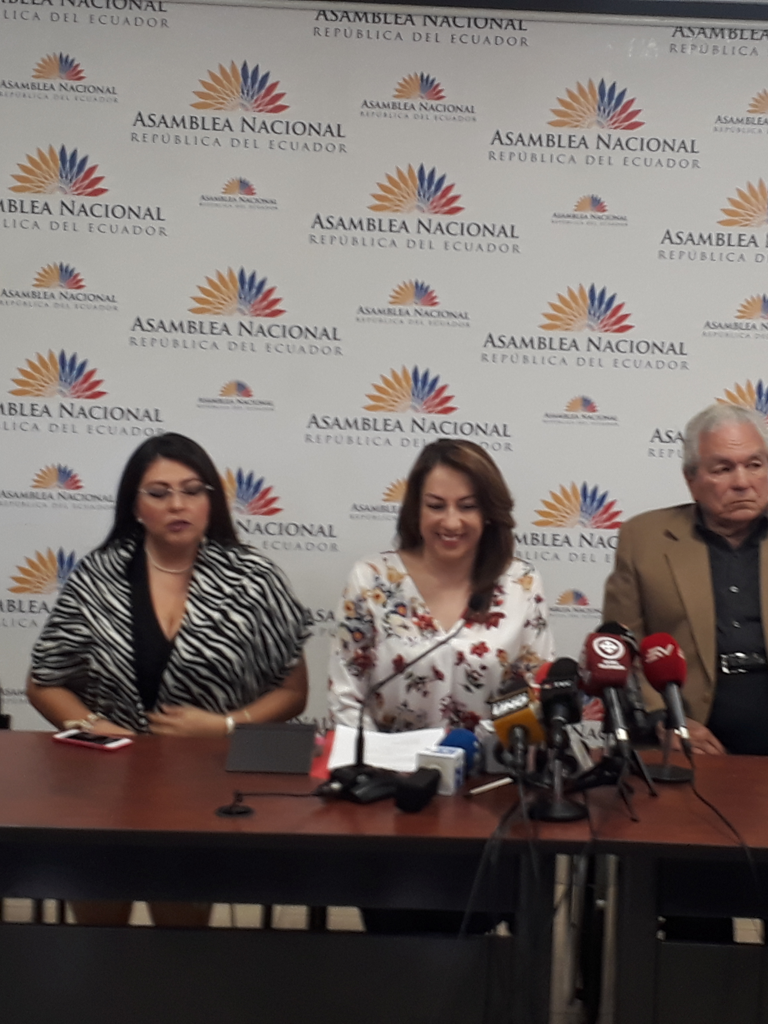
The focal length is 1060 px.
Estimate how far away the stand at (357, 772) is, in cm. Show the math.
Edges: (463, 618), (371, 802)
Actual span across the line of sight ≈ 36.1 cm
Span in the image = sqrt((463 - 371)^2 + (802 - 618)^2) = 206 px
Distance from the camera = focal length * actual span / span in the image = 1060 * 36.1 / 206 = 185.8 cm
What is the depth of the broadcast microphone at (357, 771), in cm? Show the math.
Edges: (462, 618), (372, 802)
Actual span across the line of sight ≈ 35.9 cm
Span in the image = sqrt((462 - 372)^2 + (802 - 618)^2) = 205 px
Distance from the camera = focal length * actual span / span in the image = 1060 * 35.9 / 205 = 185.6 cm
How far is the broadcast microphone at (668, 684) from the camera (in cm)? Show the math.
Edges: (661, 632), (672, 782)
Actual span across the line of sight ≈ 27.7 cm
Span in the image = sqrt((672 - 661)^2 + (782 - 632)^2) = 150 px
Distance from the camera = focal length * actual span / span in the image = 1060 * 27.7 / 150 = 195.7 cm
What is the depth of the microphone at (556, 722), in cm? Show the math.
Edges: (558, 658), (558, 821)
Actual span across the line of sight ≈ 27.7 cm
Span in the image = 821 - 658 = 163 px
Distance from the camera = focal length * actual span / span in the image = 1060 * 27.7 / 163 = 180.1 cm
